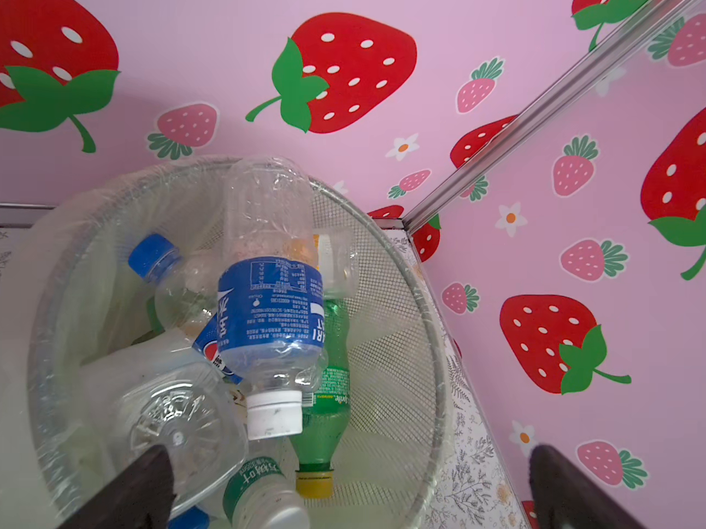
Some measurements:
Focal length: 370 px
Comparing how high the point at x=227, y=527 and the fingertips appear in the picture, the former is lower.
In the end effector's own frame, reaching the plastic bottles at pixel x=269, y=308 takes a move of 1.9 in left, 1.3 in down and 4.6 in forward.
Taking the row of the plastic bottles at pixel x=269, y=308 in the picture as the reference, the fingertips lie below it.
